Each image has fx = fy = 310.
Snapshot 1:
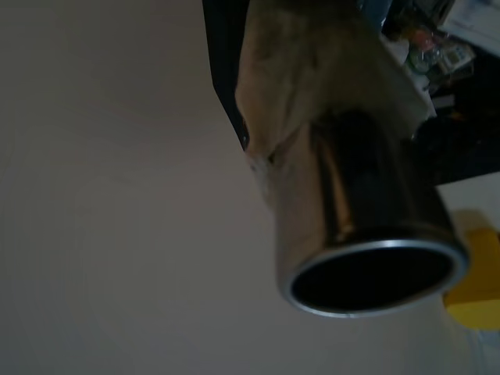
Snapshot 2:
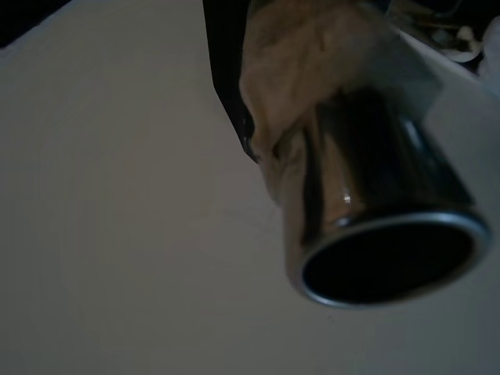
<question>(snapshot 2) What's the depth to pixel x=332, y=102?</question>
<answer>Roughly 5.9 cm.</answer>
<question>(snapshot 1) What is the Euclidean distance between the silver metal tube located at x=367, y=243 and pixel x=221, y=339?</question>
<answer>Looks like 22.9 cm.</answer>
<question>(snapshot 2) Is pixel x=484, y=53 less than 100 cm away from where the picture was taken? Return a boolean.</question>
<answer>true</answer>
